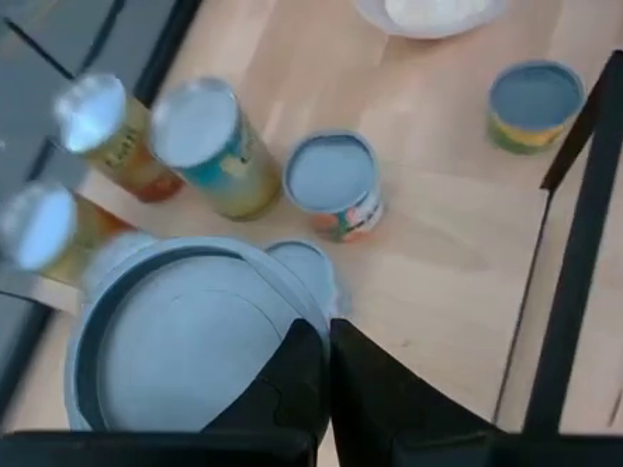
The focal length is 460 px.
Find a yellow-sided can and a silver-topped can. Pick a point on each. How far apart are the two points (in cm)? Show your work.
Yellow-sided can: pixel (55, 227), depth ≈ 31.3 cm
Silver-topped can: pixel (331, 176), depth ≈ 31.3 cm
Difference in the image plane ≈ 19.3 cm
Depth difference = 31.3 − 31.3 = 0.0 cm
Total distance = √(difference in the image plane² + depth difference²) = √(19.3² + 0.0²) = 19.3 cm
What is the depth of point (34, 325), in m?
0.466
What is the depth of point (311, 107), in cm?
45.5
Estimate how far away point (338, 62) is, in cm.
46.2
